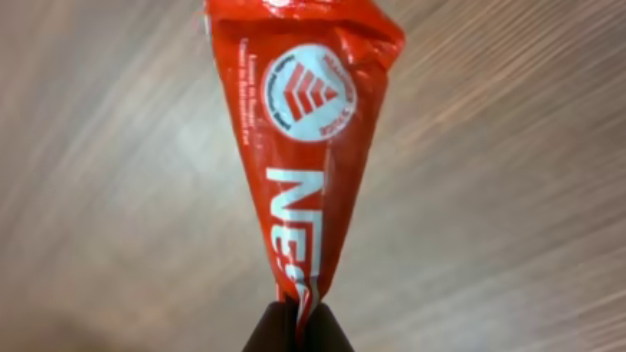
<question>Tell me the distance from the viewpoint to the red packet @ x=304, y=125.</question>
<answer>Along the camera's viewing axis, the red packet @ x=304, y=125 is 79 mm out.</answer>
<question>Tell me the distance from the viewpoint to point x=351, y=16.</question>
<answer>Along the camera's viewing axis, point x=351, y=16 is 76 mm out.</answer>
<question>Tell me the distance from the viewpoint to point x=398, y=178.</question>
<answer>Along the camera's viewing axis, point x=398, y=178 is 263 mm out.</answer>
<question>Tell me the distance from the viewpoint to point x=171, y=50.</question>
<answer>Along the camera's viewing axis, point x=171, y=50 is 283 mm out.</answer>
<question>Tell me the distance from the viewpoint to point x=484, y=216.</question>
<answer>Along the camera's viewing axis, point x=484, y=216 is 254 mm out.</answer>
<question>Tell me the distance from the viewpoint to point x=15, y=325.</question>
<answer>Along the camera's viewing axis, point x=15, y=325 is 462 mm out.</answer>
